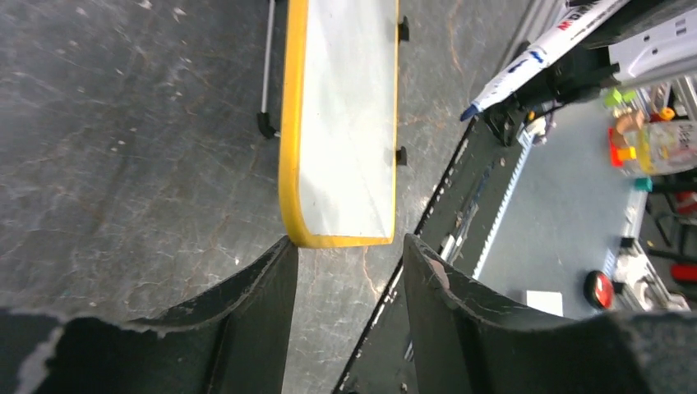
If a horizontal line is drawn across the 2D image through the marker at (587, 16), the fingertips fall below it.
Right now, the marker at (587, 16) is 0.118m from the gripper tips.
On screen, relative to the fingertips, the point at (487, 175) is higher.
